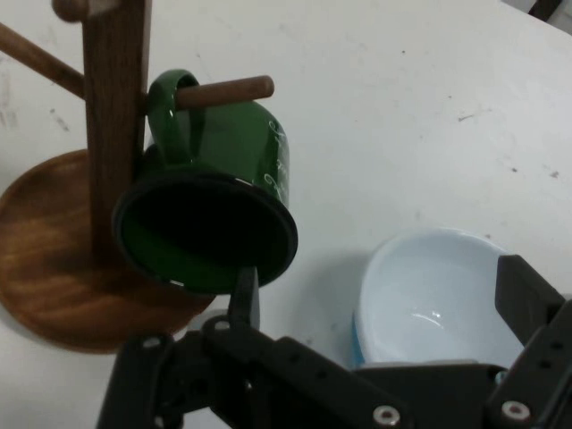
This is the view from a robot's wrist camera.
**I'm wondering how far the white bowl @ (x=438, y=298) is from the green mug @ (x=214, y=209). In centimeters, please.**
17.4 centimeters

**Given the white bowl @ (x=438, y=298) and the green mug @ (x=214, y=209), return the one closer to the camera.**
The green mug

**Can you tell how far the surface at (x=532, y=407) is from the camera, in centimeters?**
9.3 centimeters

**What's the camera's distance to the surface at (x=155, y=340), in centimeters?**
13.0 centimeters

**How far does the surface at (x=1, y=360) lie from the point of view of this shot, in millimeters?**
293 millimeters

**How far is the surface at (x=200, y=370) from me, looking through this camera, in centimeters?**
12.8 centimeters

